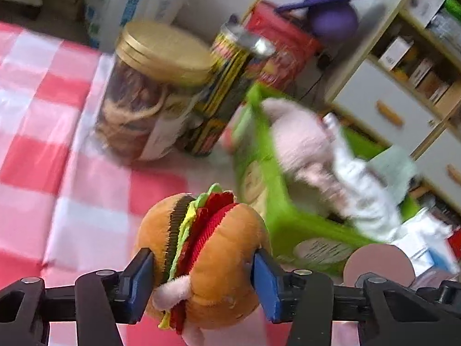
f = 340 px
Question: The jar located at (162, 68): how wide?
Answer: 7.2 cm.

Question: Quick one: the burger toy located at (203, 240) or the jar located at (162, 68), which is farther out from the camera?
Answer: The jar.

Question: From the jar located at (162, 68), how far is the burger toy located at (203, 240)?
Answer: 15.0 cm.

